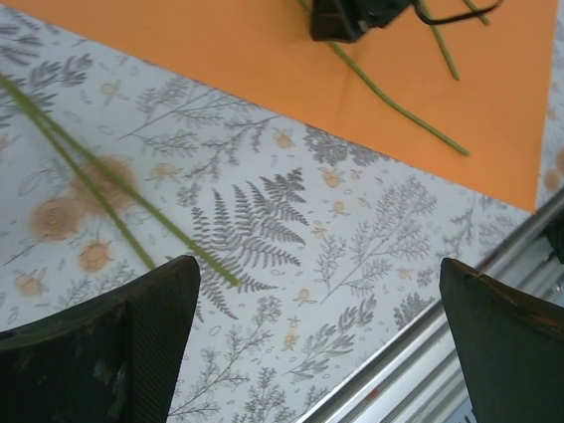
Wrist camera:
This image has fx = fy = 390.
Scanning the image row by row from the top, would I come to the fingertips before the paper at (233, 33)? No.
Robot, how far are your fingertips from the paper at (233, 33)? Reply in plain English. From the fingertips, the distance to the paper at (233, 33) comes to 28.6 centimetres.
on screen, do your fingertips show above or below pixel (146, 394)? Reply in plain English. In the picture, the fingertips are above pixel (146, 394).
